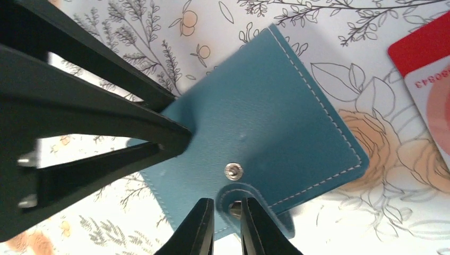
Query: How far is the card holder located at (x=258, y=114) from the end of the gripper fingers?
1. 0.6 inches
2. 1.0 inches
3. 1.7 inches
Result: 3
